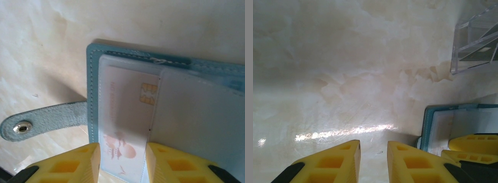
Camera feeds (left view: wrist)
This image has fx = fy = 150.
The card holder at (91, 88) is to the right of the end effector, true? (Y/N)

N

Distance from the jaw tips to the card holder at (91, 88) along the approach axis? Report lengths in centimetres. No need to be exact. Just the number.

2

